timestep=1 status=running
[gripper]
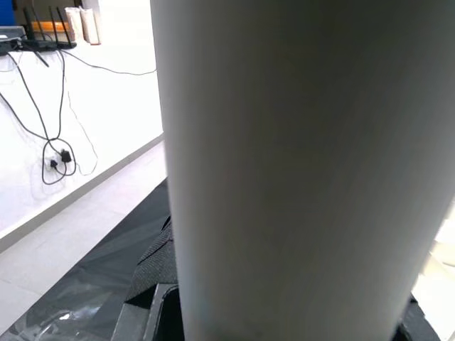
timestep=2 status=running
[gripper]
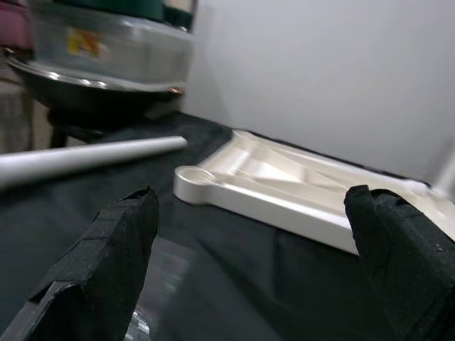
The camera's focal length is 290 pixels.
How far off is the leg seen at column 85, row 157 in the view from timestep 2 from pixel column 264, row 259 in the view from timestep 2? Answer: ~0.298 metres
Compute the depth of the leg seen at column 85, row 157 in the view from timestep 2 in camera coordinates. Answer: ~0.427 metres
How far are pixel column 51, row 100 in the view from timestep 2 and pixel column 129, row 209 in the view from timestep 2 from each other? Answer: ~0.699 metres
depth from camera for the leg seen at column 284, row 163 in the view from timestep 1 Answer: ~0.048 metres
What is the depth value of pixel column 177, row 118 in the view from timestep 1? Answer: ~0.053 metres
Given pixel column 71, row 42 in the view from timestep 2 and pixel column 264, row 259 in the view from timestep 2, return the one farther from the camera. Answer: pixel column 71, row 42 in the view from timestep 2
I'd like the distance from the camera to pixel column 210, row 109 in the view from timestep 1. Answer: ~0.049 metres
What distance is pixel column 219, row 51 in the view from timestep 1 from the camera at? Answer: ~0.046 metres
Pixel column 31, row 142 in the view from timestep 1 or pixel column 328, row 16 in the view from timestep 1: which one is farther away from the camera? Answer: pixel column 31, row 142 in the view from timestep 1
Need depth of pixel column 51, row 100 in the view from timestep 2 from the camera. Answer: ~0.648 metres
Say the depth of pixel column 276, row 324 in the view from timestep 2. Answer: ~0.264 metres
